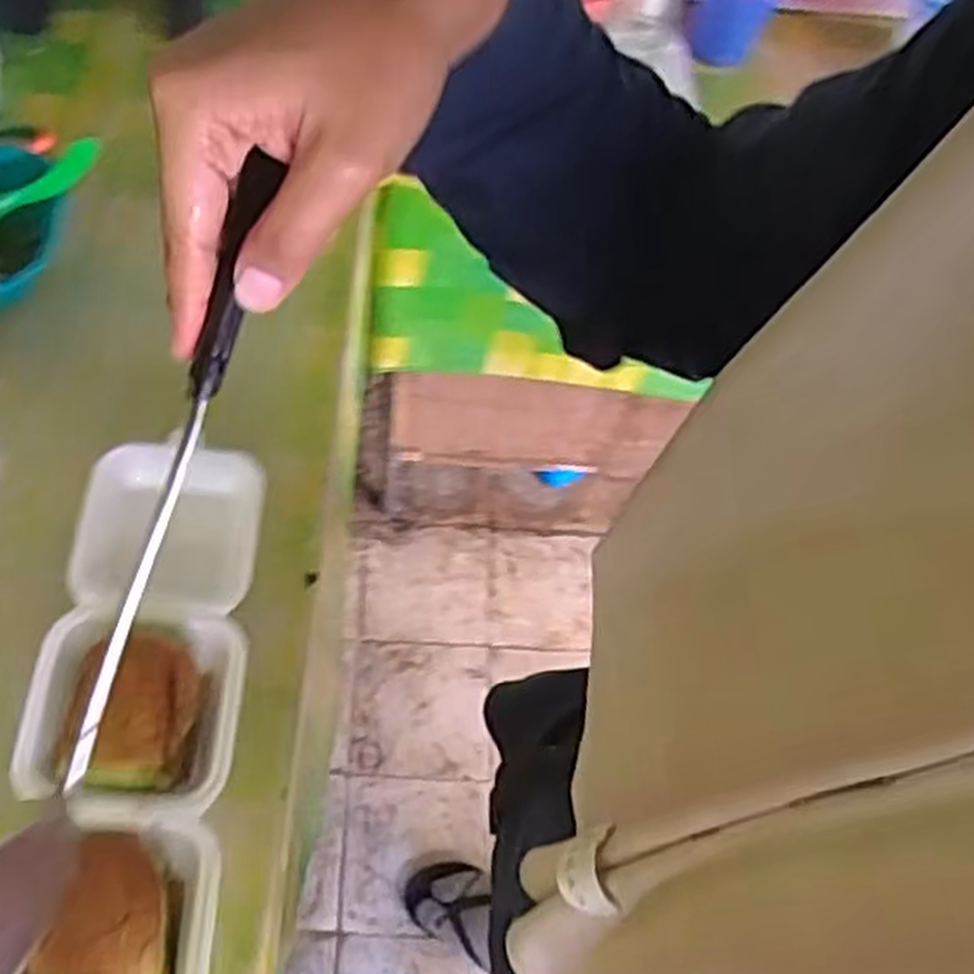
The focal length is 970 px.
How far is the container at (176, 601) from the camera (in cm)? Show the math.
Edges: (201, 446), (125, 819)
Real span ≈ 25.8 cm
Span in pixels = √((201 - 125)² + (819 - 446)²) = 381 px
Distance from the camera = focal length × real span / span in pixels = 970 × 25.8 / 381 = 65.7 cm
